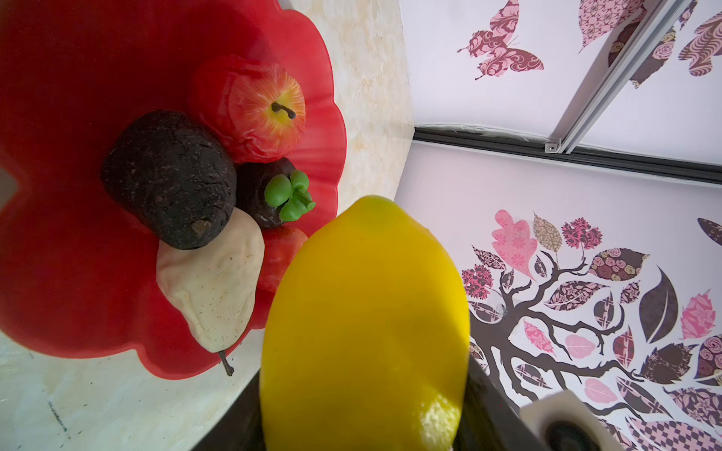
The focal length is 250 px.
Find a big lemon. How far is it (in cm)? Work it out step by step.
Position in the image: (377, 295)
Opposite edges: (267, 323), (469, 323)
Apparent size = 469 - 267 = 202 px
Physical size ≈ 5.6 cm
Depth = focal length * physical size / apparent size = 250 * 5.6 / 202 = 6.9 cm
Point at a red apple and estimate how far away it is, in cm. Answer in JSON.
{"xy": [244, 96], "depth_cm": 14.8}
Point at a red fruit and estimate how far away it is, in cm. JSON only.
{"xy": [284, 240], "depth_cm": 22.6}
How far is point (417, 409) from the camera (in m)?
0.061
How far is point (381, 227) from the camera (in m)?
0.078
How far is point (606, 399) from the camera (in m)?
0.485
